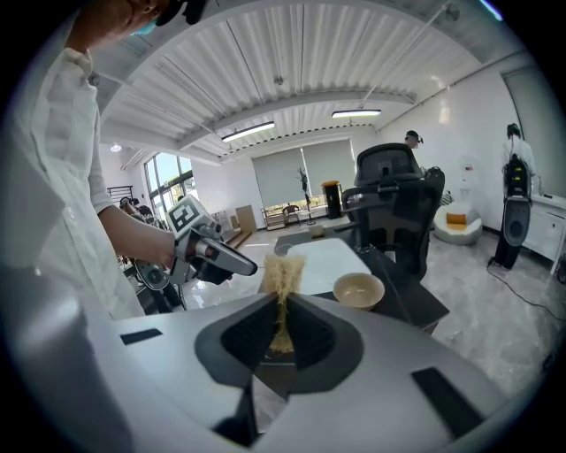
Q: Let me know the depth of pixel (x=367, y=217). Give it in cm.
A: About 48.1 centimeters
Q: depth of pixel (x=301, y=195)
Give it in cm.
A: About 427.3 centimeters
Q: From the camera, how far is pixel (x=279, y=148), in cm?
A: About 394.3 centimeters
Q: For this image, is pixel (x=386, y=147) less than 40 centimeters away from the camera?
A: No
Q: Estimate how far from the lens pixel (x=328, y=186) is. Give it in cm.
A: About 388.6 centimeters
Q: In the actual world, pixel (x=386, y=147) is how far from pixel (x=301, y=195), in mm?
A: About 3854 millimeters
